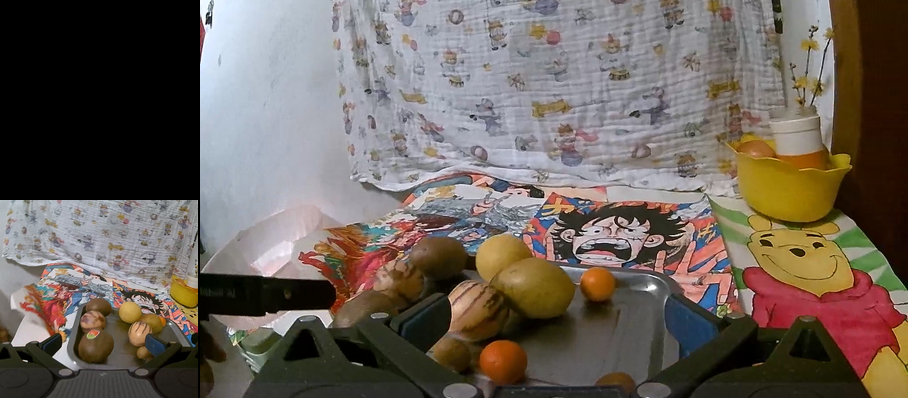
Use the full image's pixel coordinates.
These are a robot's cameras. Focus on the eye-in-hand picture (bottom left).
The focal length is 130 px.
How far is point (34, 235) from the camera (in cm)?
47.9
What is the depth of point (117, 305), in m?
0.40
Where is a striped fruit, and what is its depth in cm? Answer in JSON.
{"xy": [92, 321], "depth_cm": 24.3}
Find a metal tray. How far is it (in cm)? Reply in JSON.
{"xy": [76, 322], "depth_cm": 27.3}
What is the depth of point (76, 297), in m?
0.38
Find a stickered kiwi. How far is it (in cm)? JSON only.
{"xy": [95, 347], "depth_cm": 19.2}
